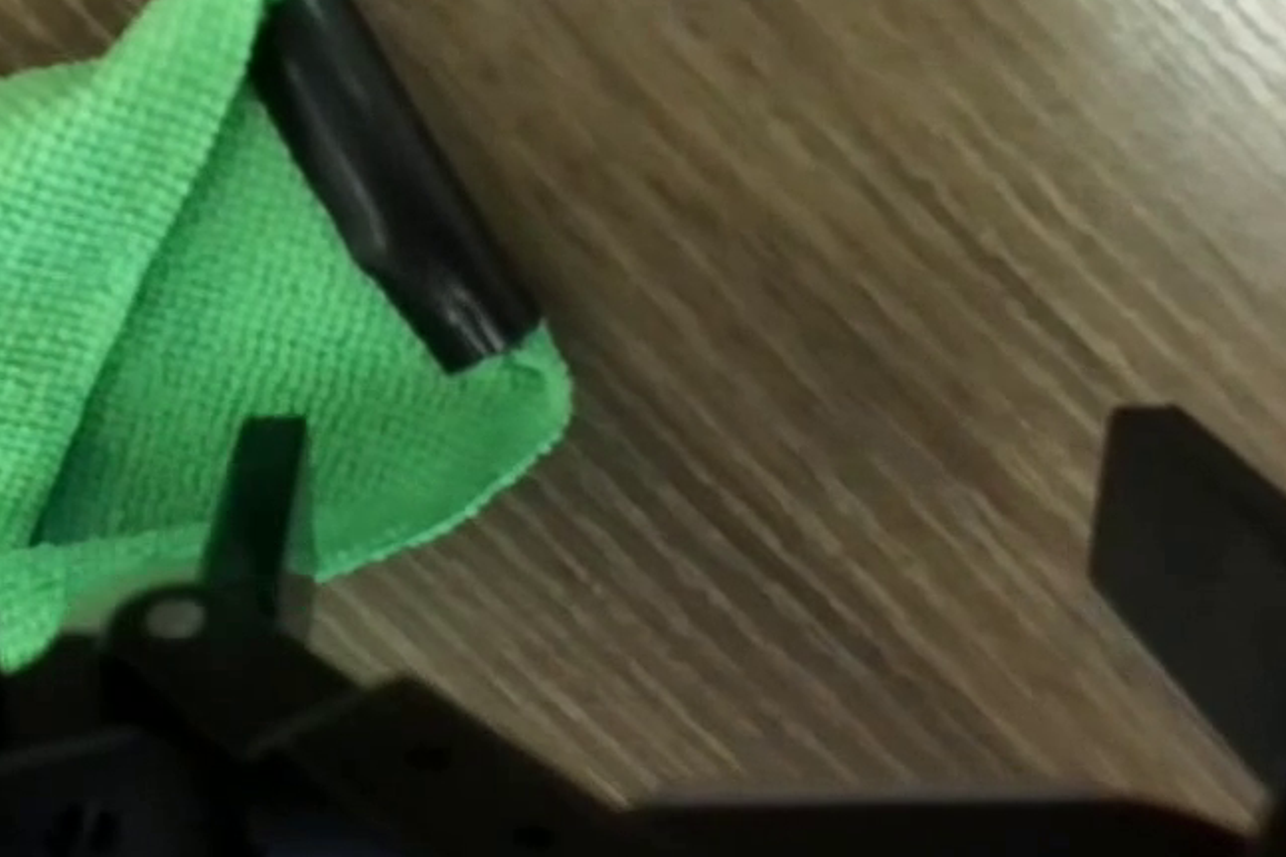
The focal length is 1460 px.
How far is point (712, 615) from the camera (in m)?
0.191
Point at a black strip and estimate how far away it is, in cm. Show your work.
Pixel: (394, 168)
Edge pixels: (327, 209), (435, 143)
Apparent size = √((435 - 327)² + (209 - 143)²) = 127 px
True size ≈ 1.5 cm
Distance = focal length · true size / apparent size = 1460 · 1.5 / 127 = 17.2 cm
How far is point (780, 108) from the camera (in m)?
0.172
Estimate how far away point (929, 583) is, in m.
0.188
